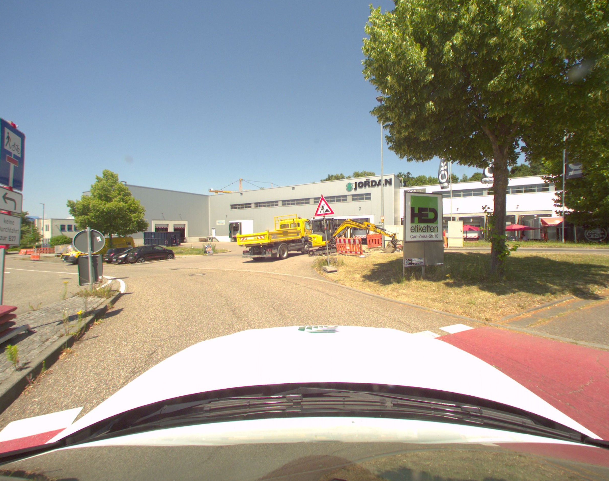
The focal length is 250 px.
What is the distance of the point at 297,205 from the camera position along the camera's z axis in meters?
48.1

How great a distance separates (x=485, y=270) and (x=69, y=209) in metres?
32.3

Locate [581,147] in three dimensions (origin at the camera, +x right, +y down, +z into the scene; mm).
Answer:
(7803, -2587, 6536)

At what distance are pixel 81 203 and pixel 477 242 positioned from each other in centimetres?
4938

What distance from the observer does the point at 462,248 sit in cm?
1314

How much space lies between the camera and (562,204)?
15.7m

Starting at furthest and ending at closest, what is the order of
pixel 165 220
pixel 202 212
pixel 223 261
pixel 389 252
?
pixel 202 212 → pixel 165 220 → pixel 223 261 → pixel 389 252

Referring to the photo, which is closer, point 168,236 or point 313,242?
point 313,242

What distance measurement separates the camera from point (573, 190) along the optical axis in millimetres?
14516

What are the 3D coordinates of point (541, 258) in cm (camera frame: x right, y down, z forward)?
(925, 67, 923)

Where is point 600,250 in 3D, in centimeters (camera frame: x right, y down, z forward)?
(1304, 43, 1032)

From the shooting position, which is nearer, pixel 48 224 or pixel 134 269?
pixel 134 269

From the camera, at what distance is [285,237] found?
1634 cm

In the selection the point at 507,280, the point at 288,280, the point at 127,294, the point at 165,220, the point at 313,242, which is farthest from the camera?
the point at 165,220

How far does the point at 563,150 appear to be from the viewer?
22.8 feet

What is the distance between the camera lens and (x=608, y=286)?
5397 millimetres

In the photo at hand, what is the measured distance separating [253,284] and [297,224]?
1053cm

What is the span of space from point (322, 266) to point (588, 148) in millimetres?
8683

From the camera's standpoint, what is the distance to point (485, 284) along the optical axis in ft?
19.4

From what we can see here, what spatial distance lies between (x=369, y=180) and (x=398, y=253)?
30.0 meters

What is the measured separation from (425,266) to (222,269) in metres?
10.5

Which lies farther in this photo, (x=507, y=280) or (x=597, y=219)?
(x=597, y=219)

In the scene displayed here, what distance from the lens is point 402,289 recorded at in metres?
6.18
